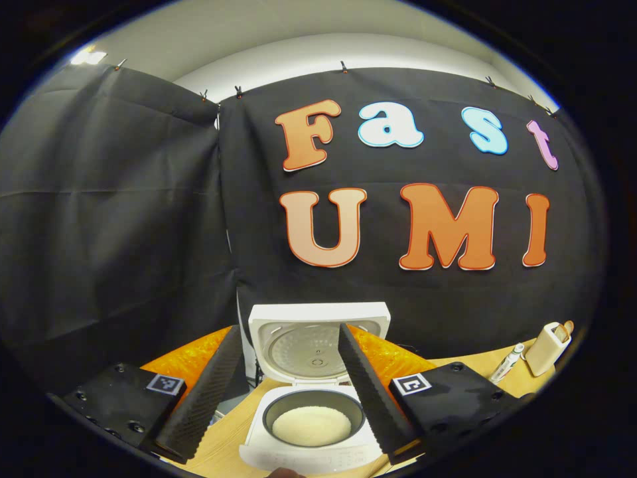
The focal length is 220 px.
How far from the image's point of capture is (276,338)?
1.078 feet

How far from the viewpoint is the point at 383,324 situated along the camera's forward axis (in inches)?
11.90

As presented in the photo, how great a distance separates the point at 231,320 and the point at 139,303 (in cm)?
54.5

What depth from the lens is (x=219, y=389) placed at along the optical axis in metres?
0.077

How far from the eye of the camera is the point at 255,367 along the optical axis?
1.090 metres

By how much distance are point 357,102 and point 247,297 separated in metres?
1.109

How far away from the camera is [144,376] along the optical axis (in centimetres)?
4.7

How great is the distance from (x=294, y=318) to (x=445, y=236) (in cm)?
55.1

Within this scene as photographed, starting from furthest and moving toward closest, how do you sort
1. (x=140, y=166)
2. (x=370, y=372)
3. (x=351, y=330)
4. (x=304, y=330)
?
(x=140, y=166), (x=304, y=330), (x=351, y=330), (x=370, y=372)

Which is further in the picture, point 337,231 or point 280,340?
point 337,231

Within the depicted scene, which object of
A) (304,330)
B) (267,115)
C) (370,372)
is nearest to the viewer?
(370,372)

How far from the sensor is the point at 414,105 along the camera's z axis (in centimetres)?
56.3

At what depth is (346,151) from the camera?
0.698 m

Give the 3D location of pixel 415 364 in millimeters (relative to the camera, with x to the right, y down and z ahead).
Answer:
(54, 74, 85)

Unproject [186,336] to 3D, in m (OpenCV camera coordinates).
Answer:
(-0.489, 0.425, 0.612)

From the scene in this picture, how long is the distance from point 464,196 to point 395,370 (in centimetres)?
67.7

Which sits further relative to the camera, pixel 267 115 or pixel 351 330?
pixel 267 115

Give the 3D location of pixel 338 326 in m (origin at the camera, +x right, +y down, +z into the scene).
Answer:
(0.035, 0.159, 0.315)

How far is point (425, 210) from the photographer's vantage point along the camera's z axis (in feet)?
2.005

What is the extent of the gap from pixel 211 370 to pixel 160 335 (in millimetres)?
703

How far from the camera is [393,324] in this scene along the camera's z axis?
2.261ft

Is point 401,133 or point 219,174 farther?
point 219,174

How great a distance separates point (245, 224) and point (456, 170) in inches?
35.01
